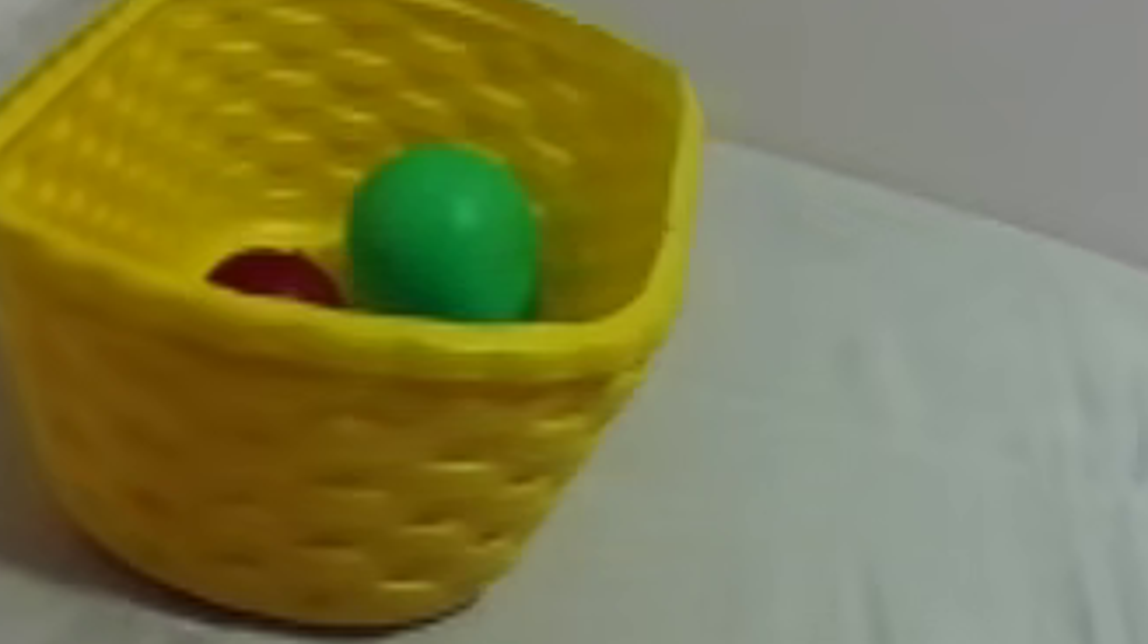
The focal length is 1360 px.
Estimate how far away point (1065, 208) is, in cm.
65.6
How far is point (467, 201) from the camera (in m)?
0.406
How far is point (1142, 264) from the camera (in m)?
0.663
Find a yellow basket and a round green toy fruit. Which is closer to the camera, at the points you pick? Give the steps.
Yellow basket: at (309, 456), depth ≈ 28.7 cm
Round green toy fruit: at (442, 215), depth ≈ 40.2 cm
Compare the depths: 28.7 < 40.2
Closer to the camera: yellow basket
